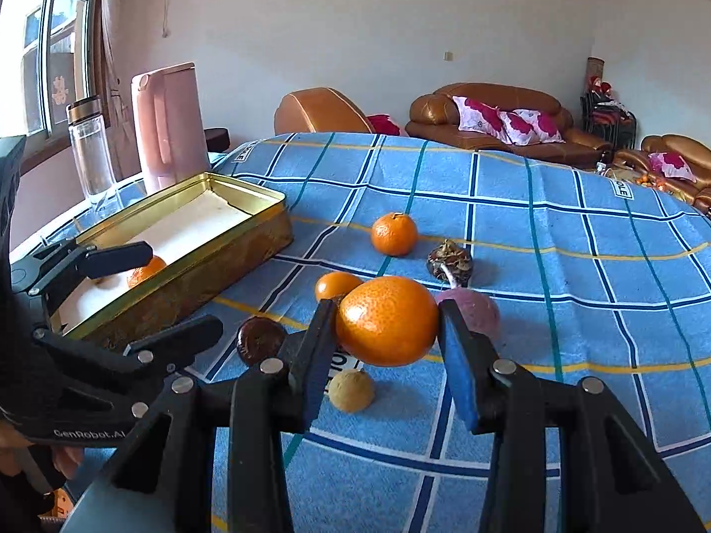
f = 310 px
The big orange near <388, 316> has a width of 3.7 cm.
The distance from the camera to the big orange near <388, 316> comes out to 10.2 cm.
